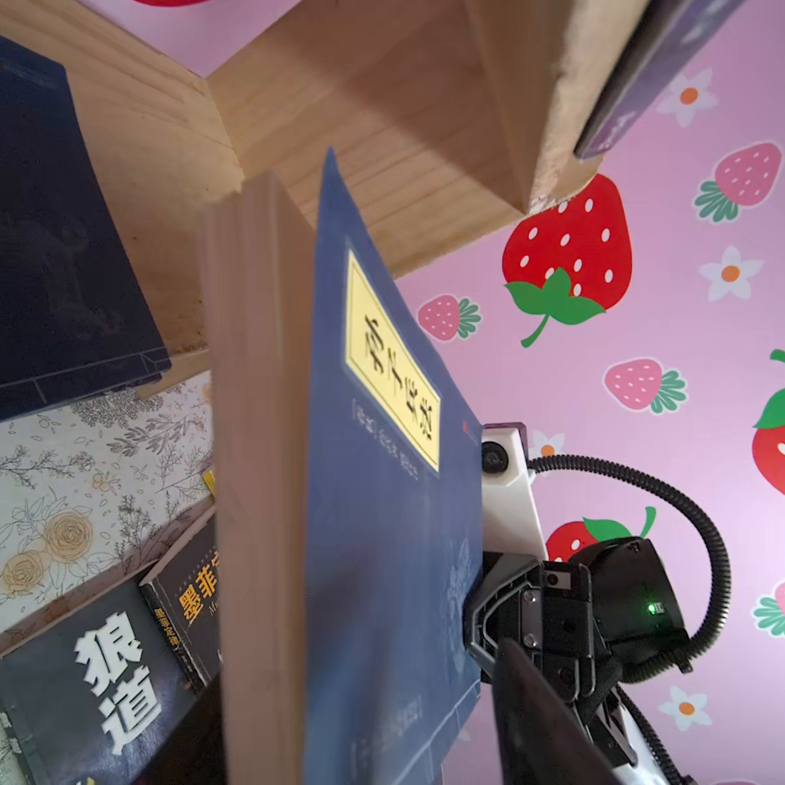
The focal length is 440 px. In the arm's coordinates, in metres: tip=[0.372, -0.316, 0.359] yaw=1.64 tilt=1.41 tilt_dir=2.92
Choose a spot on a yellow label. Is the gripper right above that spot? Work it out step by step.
Yellow label: at (381, 364)
Going straight down, the gripper lands at: (46, 722)
Offset right in the image: about -0.033 m (measured parallel to the ground, though from here the point appears right of the landing spot)
Offset up in the image: about 0.046 m
Image right, in the arm's axes = (cos(yaw), sin(yaw)) = (cos(1.64), sin(1.64)) = (-0.069, 0.998)
Image up, in the arm's axes = (-sin(yaw), cos(yaw)) = (-0.998, -0.069)
Move = offset right * image right + offset up * image up = -0.033 * (-0.069, 0.998) + 0.046 * (-0.998, -0.069) = (-0.044, -0.036) m
Goal = tip + move = (0.372, -0.316) + (-0.044, -0.036) = (0.328, -0.352) m
Distance to move = sqrt((-0.044)^2 + (-0.036)^2) = 0.057 m
Lined up (within 0.02 m)? 0.057 >= 0.02, so no
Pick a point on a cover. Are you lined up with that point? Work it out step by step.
Cover: at (89, 688)
Going straight down, the gripper lands at: (46, 722)
Offset right in the image: about 0.127 m
Offset up in the image: about 0.060 m
Image right, in the arm's axes = (cos(yaw), sin(yaw)) = (cos(1.64), sin(1.64)) = (-0.069, 0.998)
Image up, in the arm's axes = (-sin(yaw), cos(yaw)) = (-0.998, -0.069)
Move = offset right * image right + offset up * image up = 0.127 * (-0.069, 0.998) + 0.060 * (-0.998, -0.069) = (-0.069, 0.123) m
Goal = tip + move = (0.372, -0.316) + (-0.069, 0.123) = (0.303, -0.193) m
Distance to move = sqrt((-0.069)^2 + 0.123^2) = 0.141 m
Lined up (within 0.02 m)? 0.141 >= 0.02, so no
